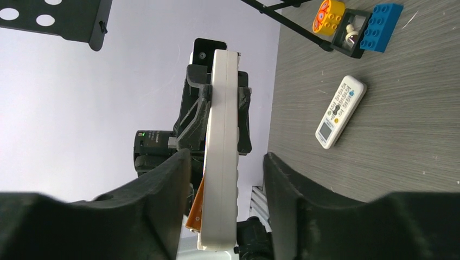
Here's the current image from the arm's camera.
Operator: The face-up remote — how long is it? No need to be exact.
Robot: roughly 128 mm
